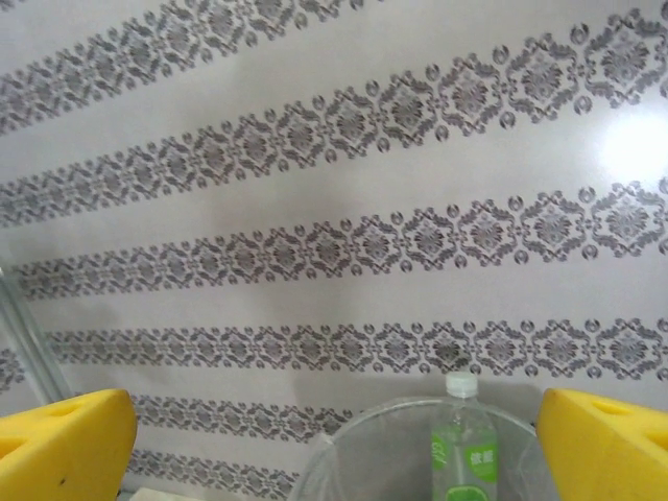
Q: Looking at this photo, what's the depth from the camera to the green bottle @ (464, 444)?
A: 0.411 m
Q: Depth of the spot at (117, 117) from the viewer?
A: 0.525 m
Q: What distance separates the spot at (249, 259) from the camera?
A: 0.533 m
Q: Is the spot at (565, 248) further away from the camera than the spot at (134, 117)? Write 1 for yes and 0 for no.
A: 0
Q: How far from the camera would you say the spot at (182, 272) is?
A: 0.584 m
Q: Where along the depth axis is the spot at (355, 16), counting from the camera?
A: 0.388 m
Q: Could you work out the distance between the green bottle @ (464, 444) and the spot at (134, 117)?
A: 0.541 m
